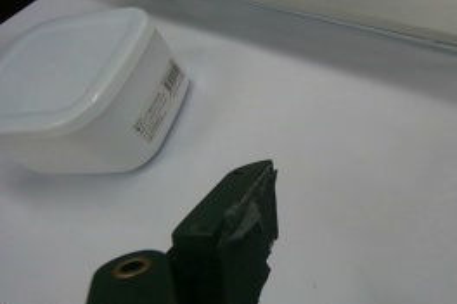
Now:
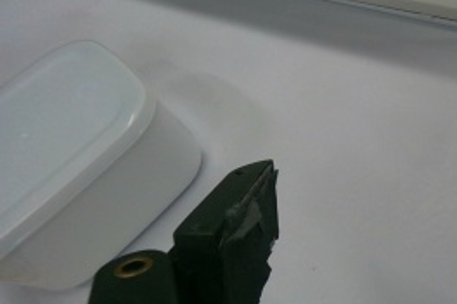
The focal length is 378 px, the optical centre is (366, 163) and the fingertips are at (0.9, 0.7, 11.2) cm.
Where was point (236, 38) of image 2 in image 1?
[246, 57]
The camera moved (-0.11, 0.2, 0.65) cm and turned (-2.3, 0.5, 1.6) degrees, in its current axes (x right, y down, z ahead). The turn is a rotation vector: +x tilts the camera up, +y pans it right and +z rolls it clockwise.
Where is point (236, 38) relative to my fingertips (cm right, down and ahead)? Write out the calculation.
In image 1: (246, 57)
Lens distortion: small
Without the rotation = (246, 57) rotated by (2.3, -0.5, -1.6) degrees = (238, 44)
Shift in y = 44 - 38 = 6 px, too small to triangulate
Depth ≈ 30.6 cm
Right of the camera = (x - centre x) × depth / focal length = (236 - 366) × 30.6 / 378 = -10.5 cm
Down from the camera = (y - centre y) × depth / focal length = (38 - 163) × 30.6 / 378 = -10.1 cm
Offset = (right, down, depth) - fingertips = (-10.5, -10.1, 30.6) - (0.9, 0.7, 11.2) = (-11.4, -10.8, 19.4) cm
Would closing now pinch that exact spot? no
